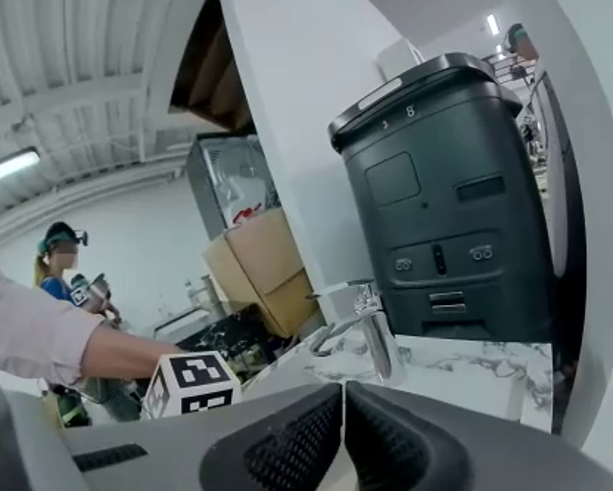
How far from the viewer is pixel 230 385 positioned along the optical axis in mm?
192

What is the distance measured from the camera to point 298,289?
0.906 metres

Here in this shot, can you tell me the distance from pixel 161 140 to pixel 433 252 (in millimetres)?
3303

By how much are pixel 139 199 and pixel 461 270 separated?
3.954 meters

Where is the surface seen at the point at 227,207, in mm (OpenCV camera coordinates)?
(-580, -284, 1634)

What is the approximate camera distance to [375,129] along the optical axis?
60.2 centimetres

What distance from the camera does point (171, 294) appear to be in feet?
9.952

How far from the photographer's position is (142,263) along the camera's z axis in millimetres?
2929

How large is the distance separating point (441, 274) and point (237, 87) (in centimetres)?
241.3

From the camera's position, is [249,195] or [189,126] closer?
[249,195]

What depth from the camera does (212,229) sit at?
5.984ft

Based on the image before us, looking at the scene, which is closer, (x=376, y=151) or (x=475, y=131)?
(x=475, y=131)

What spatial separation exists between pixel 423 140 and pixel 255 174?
4.916ft

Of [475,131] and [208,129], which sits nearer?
[475,131]

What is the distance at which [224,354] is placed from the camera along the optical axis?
76.1 cm

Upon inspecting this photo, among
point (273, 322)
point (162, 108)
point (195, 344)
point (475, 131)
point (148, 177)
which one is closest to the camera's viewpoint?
point (475, 131)

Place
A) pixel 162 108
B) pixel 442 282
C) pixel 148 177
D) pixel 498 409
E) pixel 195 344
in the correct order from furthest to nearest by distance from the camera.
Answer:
1. pixel 148 177
2. pixel 162 108
3. pixel 195 344
4. pixel 442 282
5. pixel 498 409

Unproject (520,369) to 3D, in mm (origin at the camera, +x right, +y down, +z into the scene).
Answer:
(264, 151, 175)

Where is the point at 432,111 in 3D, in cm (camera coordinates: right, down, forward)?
(30.4, -35.1, 47.3)

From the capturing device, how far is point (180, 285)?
10.259 ft

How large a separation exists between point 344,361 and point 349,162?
1.987ft

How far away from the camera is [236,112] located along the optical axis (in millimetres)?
2309

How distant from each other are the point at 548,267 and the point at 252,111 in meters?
1.168
